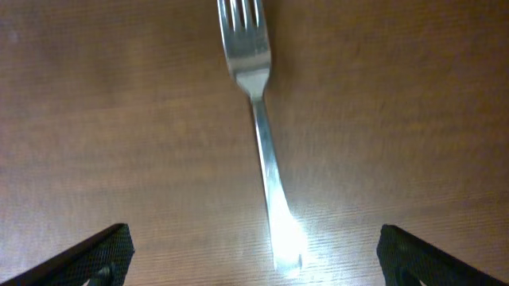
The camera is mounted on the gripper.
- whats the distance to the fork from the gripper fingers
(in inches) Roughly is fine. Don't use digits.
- four inches
